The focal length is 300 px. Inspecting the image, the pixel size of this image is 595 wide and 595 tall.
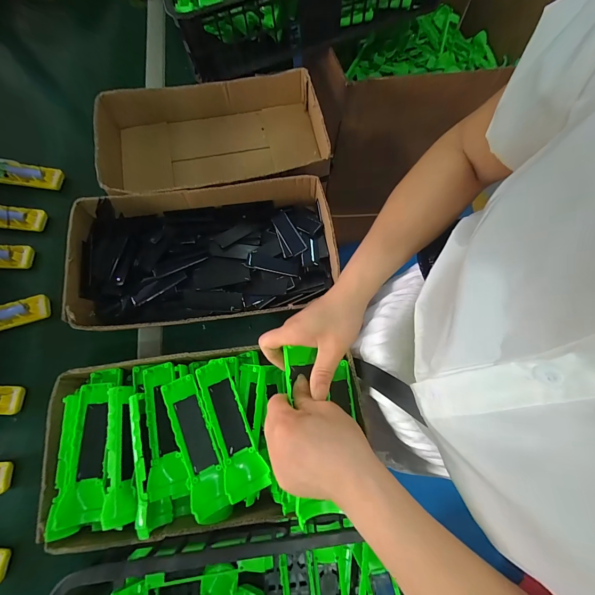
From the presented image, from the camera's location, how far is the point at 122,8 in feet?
2.84

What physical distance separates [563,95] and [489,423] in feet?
0.68

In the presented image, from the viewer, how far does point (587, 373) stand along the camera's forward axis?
15.6cm

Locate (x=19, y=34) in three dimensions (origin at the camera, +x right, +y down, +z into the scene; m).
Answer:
(-0.838, -0.795, 0.902)

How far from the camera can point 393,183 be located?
3.108 feet

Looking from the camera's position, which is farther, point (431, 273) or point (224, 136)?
point (224, 136)

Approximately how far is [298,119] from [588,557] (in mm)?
733

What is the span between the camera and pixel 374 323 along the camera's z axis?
422mm

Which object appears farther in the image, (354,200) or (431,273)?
(354,200)

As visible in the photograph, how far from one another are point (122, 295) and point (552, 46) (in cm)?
56.5

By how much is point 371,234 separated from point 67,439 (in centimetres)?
46.3

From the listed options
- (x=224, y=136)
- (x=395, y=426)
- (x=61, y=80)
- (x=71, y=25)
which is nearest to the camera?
(x=395, y=426)

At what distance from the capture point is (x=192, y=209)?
0.56 metres

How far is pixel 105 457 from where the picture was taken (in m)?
0.39

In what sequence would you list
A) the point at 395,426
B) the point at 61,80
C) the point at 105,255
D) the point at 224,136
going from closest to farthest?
1. the point at 395,426
2. the point at 105,255
3. the point at 224,136
4. the point at 61,80

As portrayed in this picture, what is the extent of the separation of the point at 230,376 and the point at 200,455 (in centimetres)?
10.4

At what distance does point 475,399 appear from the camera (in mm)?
195

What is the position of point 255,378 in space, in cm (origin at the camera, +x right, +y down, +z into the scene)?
(-6.0, 11.5, 42.0)

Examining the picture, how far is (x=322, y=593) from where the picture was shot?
0.42 metres

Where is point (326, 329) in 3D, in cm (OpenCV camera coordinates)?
(2.8, 3.1, 29.1)

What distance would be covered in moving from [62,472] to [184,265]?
32.5cm

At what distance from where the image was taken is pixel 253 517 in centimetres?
37.8
